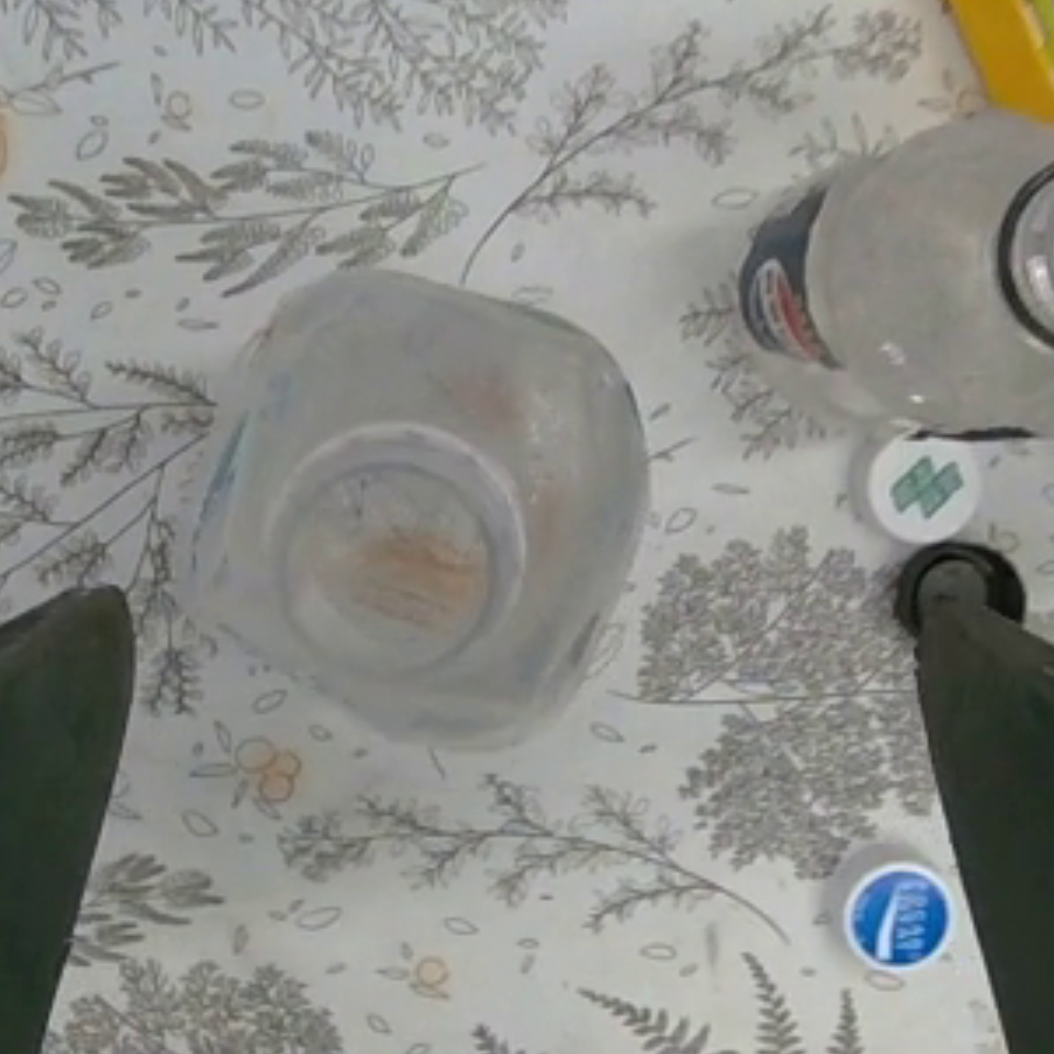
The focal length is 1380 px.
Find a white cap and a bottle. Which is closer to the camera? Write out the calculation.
White cap: at (912, 477), depth ≈ 33.6 cm
Bottle: at (975, 278), depth ≈ 21.0 cm
Comparison: 21.0 < 33.6
Answer: bottle
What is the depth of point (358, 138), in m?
0.339
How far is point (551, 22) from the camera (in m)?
0.339
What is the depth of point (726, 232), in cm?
34.4
